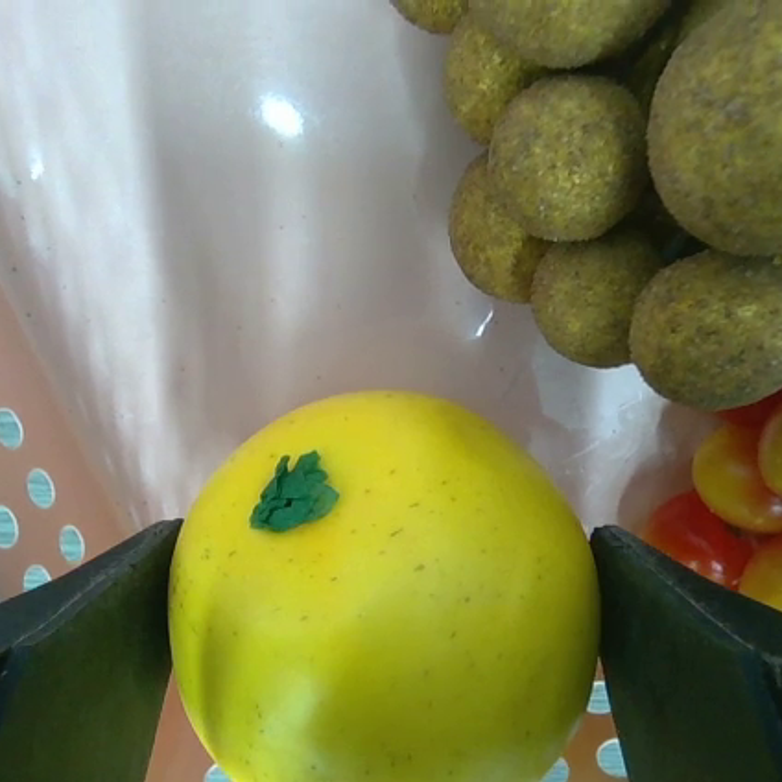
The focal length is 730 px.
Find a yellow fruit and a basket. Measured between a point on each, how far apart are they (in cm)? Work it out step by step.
Yellow fruit: pixel (382, 659), depth: about 10.2 cm
Basket: pixel (124, 229), depth: about 15.0 cm
Gap across the image: about 9.3 cm
Depth gap = 15.0 - 10.2 = 4.8 cm
Straight-line distance = sqrt(gap across the image^2 + depth gap^2) = sqrt(9.3^2 + 4.8^2) = 10.5 cm
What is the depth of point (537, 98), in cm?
9.6
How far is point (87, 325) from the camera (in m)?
0.161
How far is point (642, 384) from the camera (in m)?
0.161
